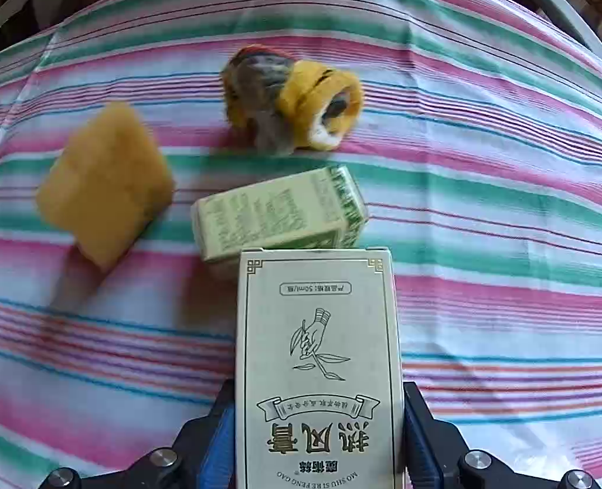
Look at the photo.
Operator: In this picture, how far from the camera is the small green-printed box at (281, 221)? Round it. Don't use digits.
Robot: fifteen centimetres
Operator: Range to the cream box at (319, 388)? Round it. Don't use digits.
Robot: ten centimetres
Operator: what depth is the spot at pixel (383, 180) at
Round it. Don't use digits.
Robot: nineteen centimetres
